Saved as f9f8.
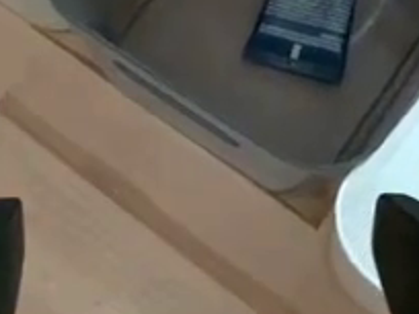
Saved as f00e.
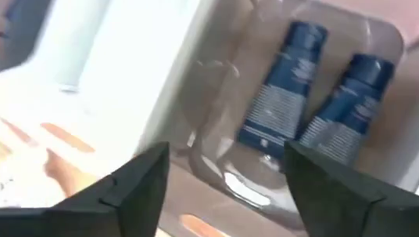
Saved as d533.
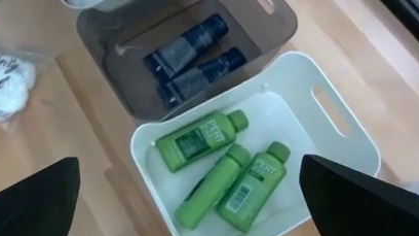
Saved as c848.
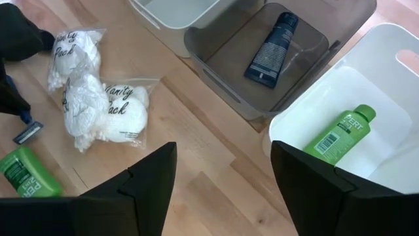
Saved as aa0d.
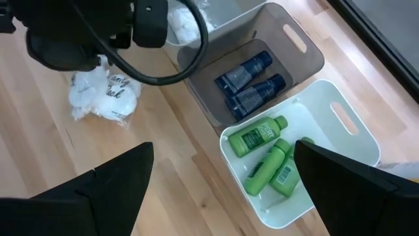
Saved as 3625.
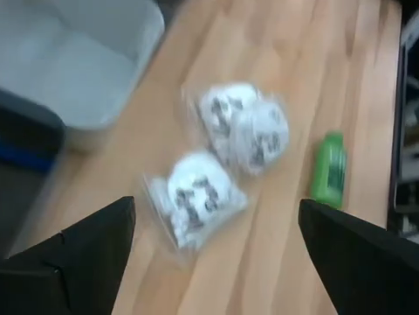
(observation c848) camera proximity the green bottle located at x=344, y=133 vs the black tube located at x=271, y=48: green bottle
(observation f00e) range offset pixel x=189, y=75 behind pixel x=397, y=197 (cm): 11
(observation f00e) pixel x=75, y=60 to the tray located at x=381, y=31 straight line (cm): 27
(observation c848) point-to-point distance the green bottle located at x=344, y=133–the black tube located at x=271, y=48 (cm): 14
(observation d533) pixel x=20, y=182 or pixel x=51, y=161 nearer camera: pixel x=20, y=182
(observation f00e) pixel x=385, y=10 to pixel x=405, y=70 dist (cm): 5
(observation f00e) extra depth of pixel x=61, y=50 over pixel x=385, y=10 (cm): 5
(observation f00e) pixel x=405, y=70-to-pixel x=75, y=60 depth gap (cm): 7
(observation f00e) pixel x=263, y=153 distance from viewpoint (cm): 21
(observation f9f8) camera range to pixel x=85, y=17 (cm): 28
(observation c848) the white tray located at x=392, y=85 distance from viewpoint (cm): 27
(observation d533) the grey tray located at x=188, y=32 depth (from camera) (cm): 40
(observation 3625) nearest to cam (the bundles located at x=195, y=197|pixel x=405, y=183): bundles located at x=195, y=197
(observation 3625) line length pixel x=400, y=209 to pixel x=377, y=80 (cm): 22
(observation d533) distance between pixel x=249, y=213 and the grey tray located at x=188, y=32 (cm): 21
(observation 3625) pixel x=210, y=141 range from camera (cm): 32
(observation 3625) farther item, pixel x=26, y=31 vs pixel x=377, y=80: pixel x=377, y=80
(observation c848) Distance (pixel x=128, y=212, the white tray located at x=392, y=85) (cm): 34
